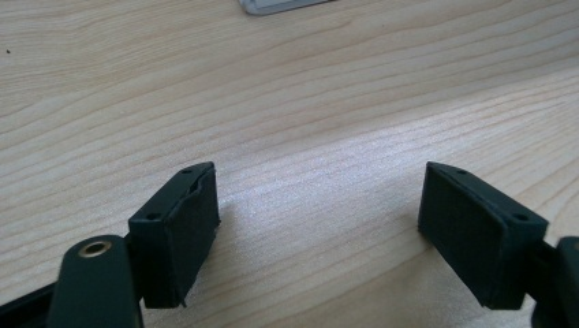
**Would you say the point at (370,223) lies more than 20 cm from where the camera is?**
no

**What is the depth value of the point at (62,81)?**
14.0 cm

**If you measured from the camera, would the point at (3,215) or the point at (153,219) be closer?**
the point at (153,219)

